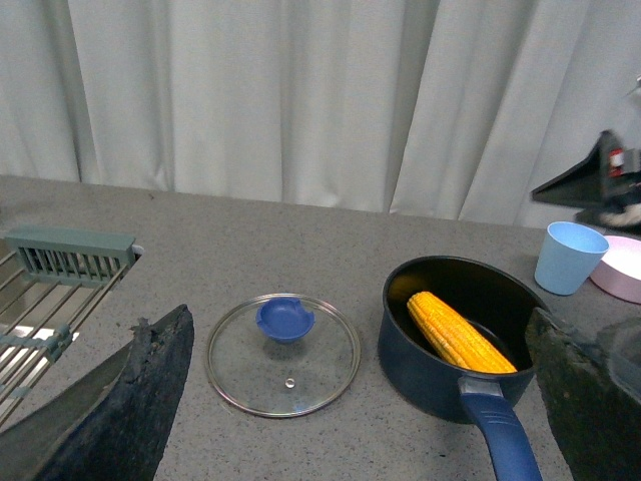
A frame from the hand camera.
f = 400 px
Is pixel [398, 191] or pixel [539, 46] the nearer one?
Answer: Pixel [539, 46]
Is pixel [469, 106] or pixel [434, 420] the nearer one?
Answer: Pixel [434, 420]
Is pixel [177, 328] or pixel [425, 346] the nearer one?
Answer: Pixel [177, 328]
